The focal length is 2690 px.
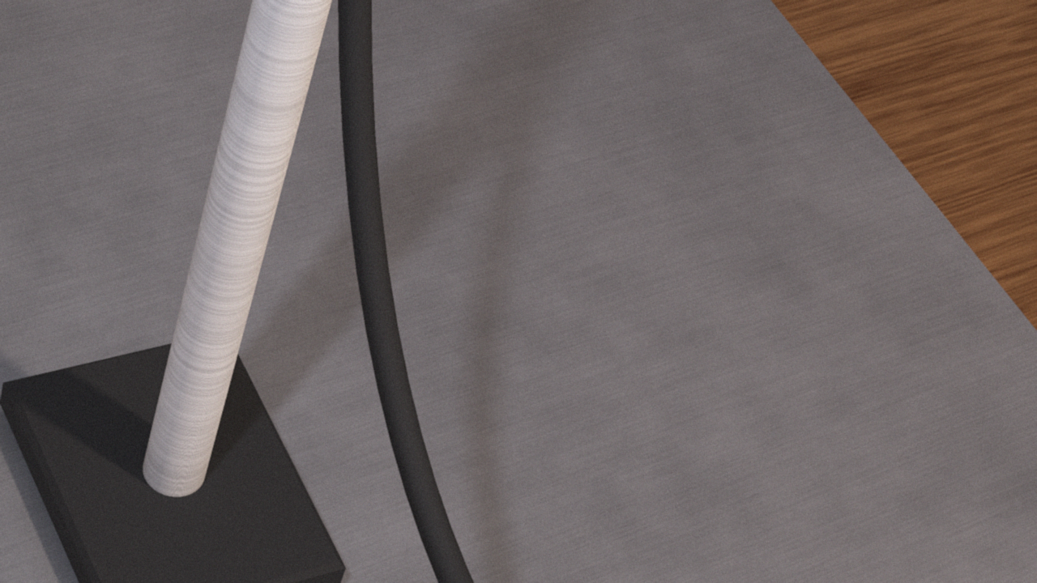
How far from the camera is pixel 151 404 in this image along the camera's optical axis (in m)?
0.861

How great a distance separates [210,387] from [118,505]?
61mm

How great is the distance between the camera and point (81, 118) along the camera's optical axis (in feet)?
3.121

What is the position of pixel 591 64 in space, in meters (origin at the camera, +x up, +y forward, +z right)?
(0.087, 1.032, 0.028)

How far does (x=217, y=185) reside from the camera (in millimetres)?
736

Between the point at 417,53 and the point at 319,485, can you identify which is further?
the point at 417,53

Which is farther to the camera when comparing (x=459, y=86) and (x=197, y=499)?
(x=459, y=86)

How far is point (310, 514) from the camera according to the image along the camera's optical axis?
2.786ft

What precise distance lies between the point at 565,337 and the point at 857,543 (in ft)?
0.407

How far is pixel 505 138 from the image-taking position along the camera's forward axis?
996 mm

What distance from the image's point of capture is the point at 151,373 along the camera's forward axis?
86.9 cm

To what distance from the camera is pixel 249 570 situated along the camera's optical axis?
0.831 metres

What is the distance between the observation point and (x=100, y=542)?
0.824m

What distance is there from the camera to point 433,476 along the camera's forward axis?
0.683 meters

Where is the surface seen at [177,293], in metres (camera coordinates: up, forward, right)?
(-0.001, 0.912, -0.116)

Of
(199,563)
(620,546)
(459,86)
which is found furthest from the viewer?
(459,86)

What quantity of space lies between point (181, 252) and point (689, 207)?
0.194 m

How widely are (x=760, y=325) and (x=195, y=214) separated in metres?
0.206

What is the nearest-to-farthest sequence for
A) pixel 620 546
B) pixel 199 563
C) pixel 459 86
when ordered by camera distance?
pixel 199 563 < pixel 620 546 < pixel 459 86

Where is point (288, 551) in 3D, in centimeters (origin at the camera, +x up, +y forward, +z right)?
(-8.1, 83.8, -7.2)

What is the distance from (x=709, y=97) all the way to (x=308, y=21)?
37.5 centimetres

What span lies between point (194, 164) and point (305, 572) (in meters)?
0.182

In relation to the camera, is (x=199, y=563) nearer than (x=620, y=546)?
Yes
